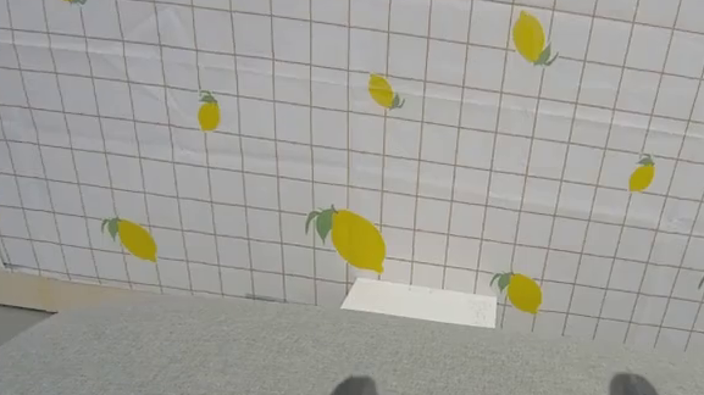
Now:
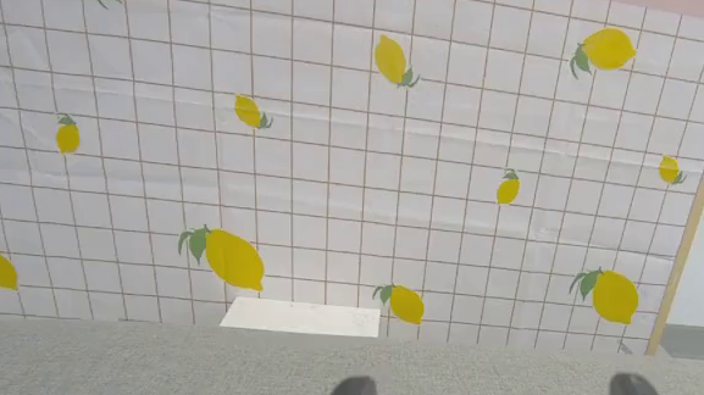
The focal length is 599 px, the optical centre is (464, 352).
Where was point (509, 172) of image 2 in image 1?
[644, 157]
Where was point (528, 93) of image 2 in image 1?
[673, 72]
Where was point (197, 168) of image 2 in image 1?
[327, 148]
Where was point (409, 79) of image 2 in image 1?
[546, 58]
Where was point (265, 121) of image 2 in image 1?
[397, 101]
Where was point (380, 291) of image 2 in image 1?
[497, 279]
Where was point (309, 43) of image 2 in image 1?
[446, 20]
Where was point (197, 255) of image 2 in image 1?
[322, 235]
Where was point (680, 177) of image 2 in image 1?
out of view
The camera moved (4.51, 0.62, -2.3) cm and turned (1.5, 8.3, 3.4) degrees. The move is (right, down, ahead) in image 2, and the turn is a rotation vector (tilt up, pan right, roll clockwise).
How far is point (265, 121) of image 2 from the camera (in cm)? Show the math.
In image 1: (397, 101)
Lens distortion: small
Without the rotation = (397, 101) rotated by (-1.5, -8.3, -3.4) degrees = (294, 119)
Disparity in x = 294 - 265 = 29 px
Pixels from centre = 294 - 464 = -170 px
Depth = (focal length * move right - pixels from centre * move ahead) / disparity = (599 * 4.51 - (-170) * (-2.3)) / 29 = (2701.49 - 391) / 29 = 2310.49 / 29 = 79.7 cm
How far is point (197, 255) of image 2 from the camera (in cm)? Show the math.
In image 1: (322, 235)
Lens distortion: small
Without the rotation = (322, 235) rotated by (-1.5, -8.3, -3.4) degrees = (221, 258)
Disparity in x = 221 - 197 = 24 px
Pixels from centre = 221 - 464 = -243 px
Depth = (focal length * move right - pixels from centre * move ahead) / disparity = (599 * 4.51 - (-243) * (-2.3)) / 24 = (2701.49 - 558.9) / 24 = 2142.59 / 24 = 89.3 cm
